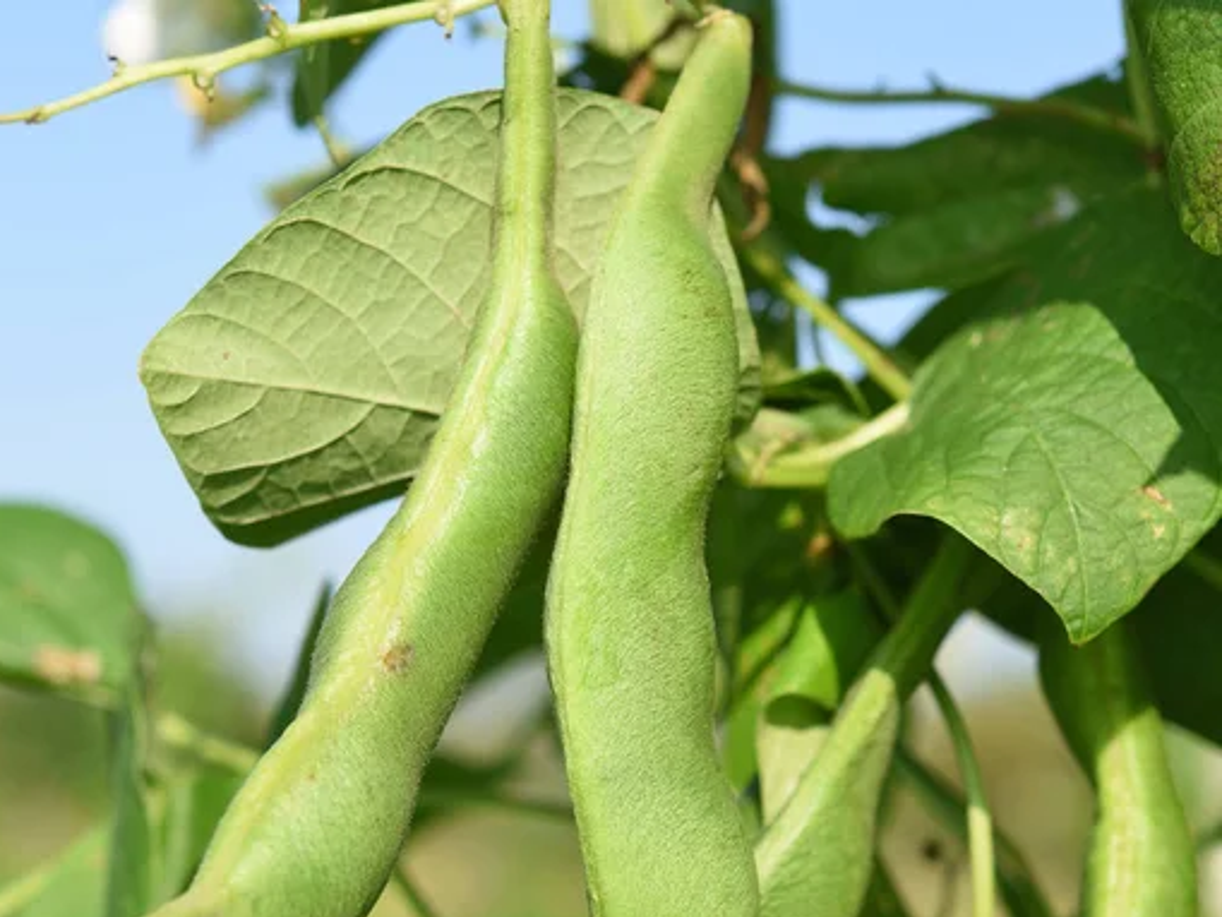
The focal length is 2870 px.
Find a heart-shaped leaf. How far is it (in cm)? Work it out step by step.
Position in the image: (368, 315)
Edges: (186, 474), (627, 104)
Size in pixels = sqrt((627 - 186)^2 + (474 - 104)^2) = 576 px
Actual size ≈ 6.2 cm
Distance = focal length * actual size / size in pixels = 2870 * 6.2 / 576 = 30.9 cm
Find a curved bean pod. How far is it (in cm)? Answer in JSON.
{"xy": [843, 798], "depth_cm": 31.2}
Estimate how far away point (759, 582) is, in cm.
36.2
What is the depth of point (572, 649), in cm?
28.0
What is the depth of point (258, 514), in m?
0.33
